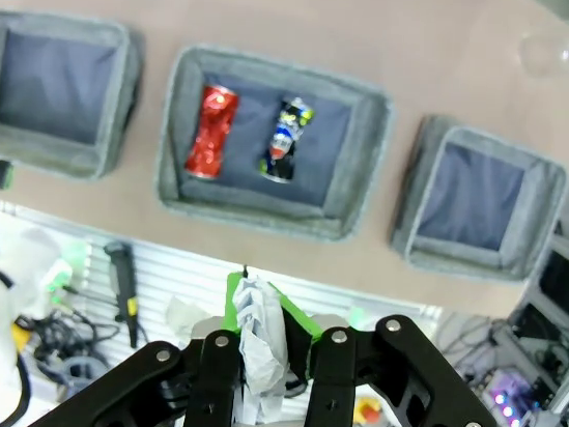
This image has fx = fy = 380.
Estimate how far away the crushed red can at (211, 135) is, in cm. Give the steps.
True size ≈ 12.4 cm
Endpoints: (201, 177), (223, 87)
Size in the image = √((223 − 201)² + (177 − 87)²) = 93 px
Distance from the camera = focal length × true size ÷ size in the image = 380 × 12.4 ÷ 93 = 50.7 cm
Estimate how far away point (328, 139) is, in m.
0.538
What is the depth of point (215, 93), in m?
0.478
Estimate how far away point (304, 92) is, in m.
0.517
